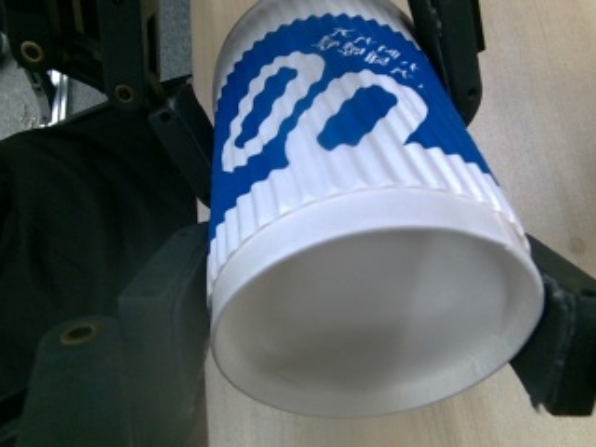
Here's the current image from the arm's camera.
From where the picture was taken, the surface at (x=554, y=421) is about 132 mm away.
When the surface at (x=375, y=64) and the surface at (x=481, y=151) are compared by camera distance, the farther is the surface at (x=481, y=151).
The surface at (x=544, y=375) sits 71 mm from the camera.
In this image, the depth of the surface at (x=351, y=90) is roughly 69 mm.
